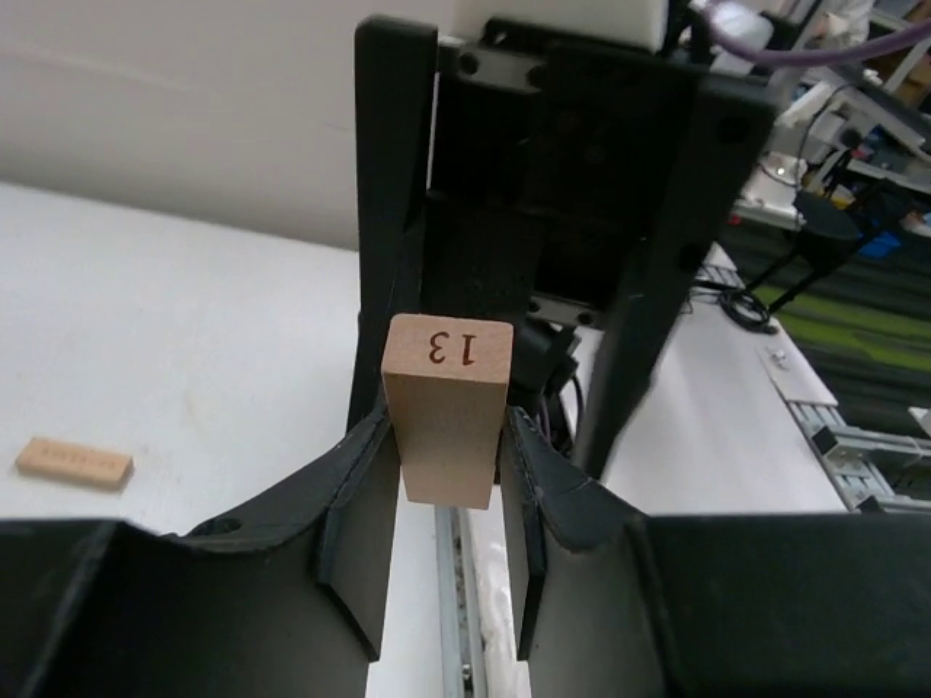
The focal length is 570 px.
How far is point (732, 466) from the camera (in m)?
0.698
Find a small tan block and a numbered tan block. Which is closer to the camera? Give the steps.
Small tan block: at (50, 458), depth ≈ 43.5 cm
Numbered tan block: at (444, 364), depth ≈ 10.9 cm
Comparison: 10.9 < 43.5
Answer: numbered tan block
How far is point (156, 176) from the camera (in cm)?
72.5
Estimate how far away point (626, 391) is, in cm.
15.6
